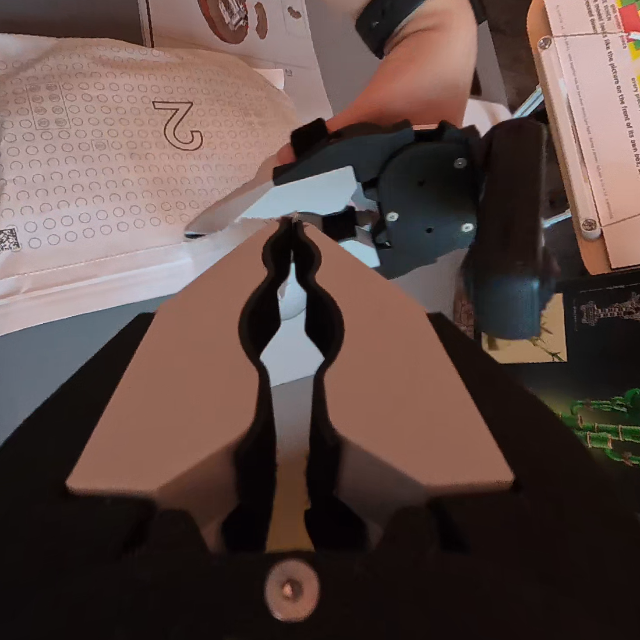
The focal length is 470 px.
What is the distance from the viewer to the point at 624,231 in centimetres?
45.5

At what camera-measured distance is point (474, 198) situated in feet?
0.778

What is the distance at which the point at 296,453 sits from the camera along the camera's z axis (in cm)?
39.9

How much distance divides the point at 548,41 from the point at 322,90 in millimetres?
234

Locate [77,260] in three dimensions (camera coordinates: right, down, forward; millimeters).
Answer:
(-133, -34, 249)

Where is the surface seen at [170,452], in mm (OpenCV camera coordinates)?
(-22, 19, 71)

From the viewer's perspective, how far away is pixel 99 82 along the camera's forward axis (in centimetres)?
26.4

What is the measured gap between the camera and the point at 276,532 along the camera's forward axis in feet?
1.252

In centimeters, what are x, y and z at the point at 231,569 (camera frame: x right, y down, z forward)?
(-1.0, 2.7, 5.5)

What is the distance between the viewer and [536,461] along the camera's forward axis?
7.2 cm

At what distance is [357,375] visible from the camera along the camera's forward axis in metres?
0.083

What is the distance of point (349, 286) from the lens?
0.339 feet

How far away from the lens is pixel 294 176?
225 millimetres
